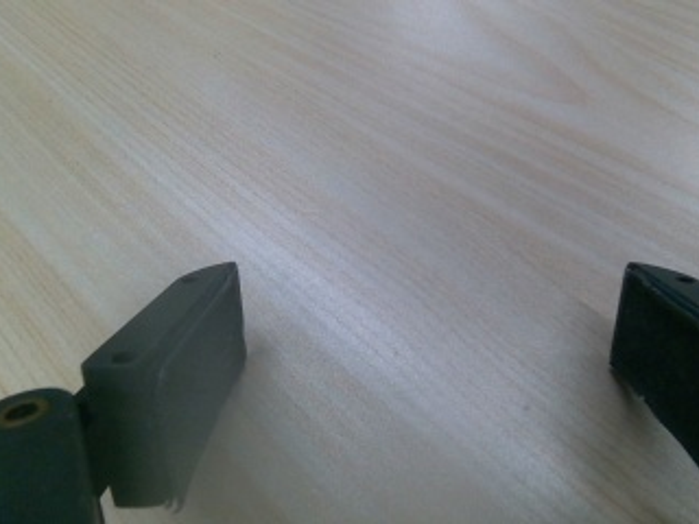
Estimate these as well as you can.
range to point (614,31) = 0.147 meters.
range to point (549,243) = 0.113 meters.
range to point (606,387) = 0.096 meters.
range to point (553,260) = 0.111 meters.
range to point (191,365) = 0.073 meters.
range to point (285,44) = 0.155 meters.
